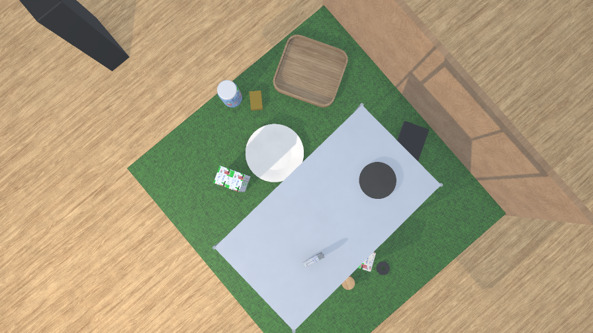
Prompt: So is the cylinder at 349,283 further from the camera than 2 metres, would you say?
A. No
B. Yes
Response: A

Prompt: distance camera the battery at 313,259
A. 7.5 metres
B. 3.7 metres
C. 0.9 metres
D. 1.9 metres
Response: C

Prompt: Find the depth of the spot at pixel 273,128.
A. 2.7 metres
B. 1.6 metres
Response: B

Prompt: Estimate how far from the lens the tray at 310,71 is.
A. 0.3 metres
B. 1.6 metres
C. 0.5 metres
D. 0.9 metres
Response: B

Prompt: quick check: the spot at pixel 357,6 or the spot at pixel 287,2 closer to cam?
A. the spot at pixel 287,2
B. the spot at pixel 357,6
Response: B

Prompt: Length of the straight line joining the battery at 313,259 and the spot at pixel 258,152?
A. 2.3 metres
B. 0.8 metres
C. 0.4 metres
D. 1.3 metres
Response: B

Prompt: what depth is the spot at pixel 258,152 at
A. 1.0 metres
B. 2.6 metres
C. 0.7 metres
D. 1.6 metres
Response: D

